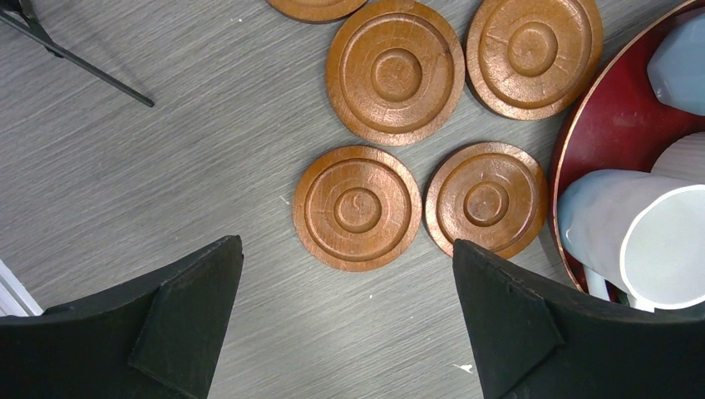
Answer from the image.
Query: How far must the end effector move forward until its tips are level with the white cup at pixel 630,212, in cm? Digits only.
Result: 6.4
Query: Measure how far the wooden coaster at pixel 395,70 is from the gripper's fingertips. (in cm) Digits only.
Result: 18.4
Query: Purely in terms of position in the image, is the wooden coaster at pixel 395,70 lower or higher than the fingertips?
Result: higher
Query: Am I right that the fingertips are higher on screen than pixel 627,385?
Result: yes
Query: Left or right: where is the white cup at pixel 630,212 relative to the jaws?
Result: right
